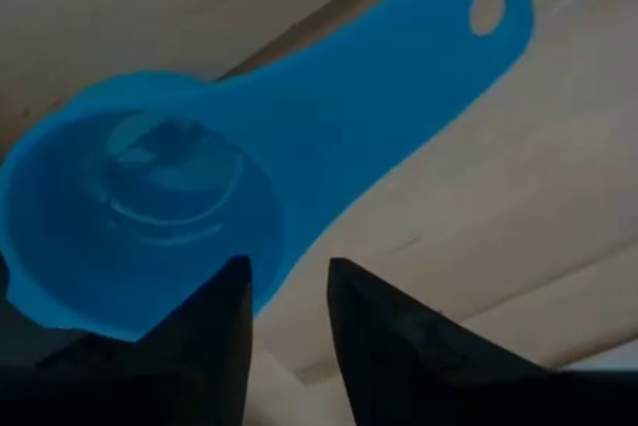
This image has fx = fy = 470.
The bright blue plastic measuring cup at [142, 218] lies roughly 6.3 cm from the fingertips.
